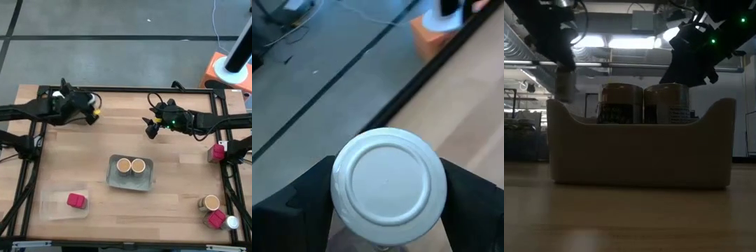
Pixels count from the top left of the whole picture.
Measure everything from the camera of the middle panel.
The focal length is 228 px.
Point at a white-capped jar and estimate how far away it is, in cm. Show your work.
Position in the image: (388, 185)
Endpoints: (346, 144), (430, 228)
Span in pixels = sqrt((430 - 346)**2 + (228 - 144)**2) = 119 px
True span ~ 4.4 cm
Depth = focal length * true span / span in pixels = 228 * 4.4 / 119 = 8.4 cm
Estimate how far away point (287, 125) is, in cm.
189.4
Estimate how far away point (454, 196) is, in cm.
8.1
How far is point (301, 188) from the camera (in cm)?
7.3
